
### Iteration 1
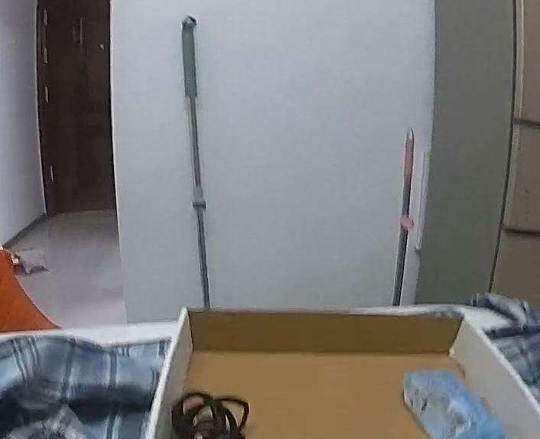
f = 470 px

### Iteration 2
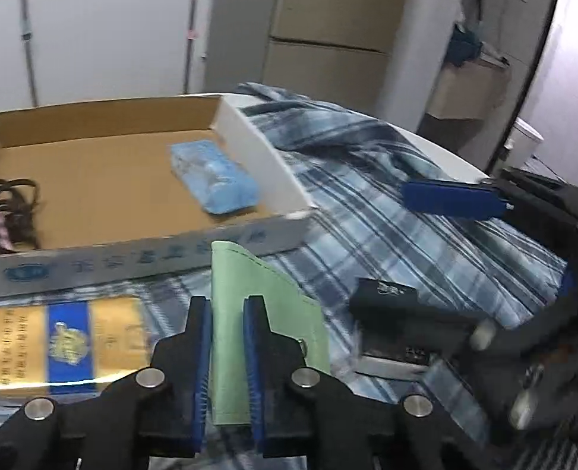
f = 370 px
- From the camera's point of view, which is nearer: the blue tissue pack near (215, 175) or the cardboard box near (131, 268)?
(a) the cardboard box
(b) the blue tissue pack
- a
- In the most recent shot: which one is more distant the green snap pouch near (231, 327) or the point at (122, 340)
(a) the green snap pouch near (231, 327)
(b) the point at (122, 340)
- b
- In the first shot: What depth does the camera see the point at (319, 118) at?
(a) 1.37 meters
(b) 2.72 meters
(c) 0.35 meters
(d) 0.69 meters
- a
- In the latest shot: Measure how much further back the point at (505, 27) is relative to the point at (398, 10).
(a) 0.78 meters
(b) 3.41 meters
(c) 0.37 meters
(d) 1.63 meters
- a
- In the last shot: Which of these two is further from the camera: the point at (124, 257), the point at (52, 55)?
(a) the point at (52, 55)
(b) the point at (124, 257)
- a
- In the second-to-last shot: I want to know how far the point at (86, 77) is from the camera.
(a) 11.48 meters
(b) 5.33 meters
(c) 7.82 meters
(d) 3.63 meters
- d
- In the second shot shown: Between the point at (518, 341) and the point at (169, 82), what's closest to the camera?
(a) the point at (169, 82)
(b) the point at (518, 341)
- b
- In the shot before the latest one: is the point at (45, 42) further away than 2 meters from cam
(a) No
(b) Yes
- b
